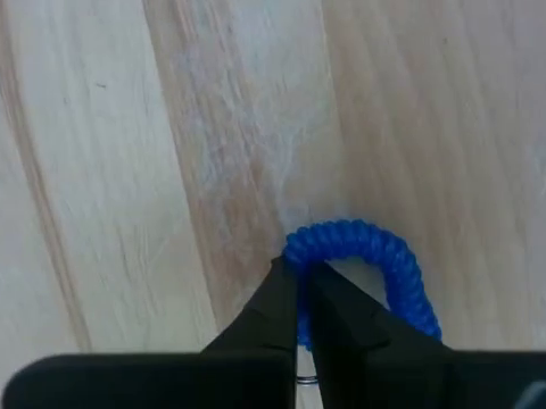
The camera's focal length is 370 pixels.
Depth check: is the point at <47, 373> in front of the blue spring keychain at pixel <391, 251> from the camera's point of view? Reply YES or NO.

YES

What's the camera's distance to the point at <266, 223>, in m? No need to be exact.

About 0.09 m

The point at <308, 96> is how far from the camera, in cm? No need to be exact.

About 8 cm

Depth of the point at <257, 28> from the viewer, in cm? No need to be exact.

About 8 cm

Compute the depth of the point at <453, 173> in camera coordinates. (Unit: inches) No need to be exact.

About 3 in

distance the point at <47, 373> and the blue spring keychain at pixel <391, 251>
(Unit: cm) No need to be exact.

About 7 cm

